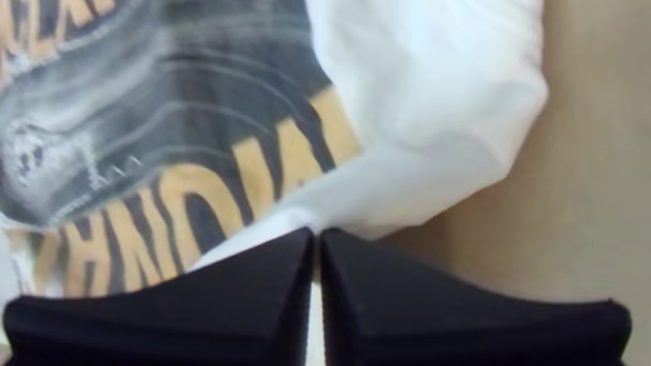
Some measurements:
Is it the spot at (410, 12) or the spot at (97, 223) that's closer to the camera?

spot at (410, 12)

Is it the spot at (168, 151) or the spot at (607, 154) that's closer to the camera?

spot at (607, 154)

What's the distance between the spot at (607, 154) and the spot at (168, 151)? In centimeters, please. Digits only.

23

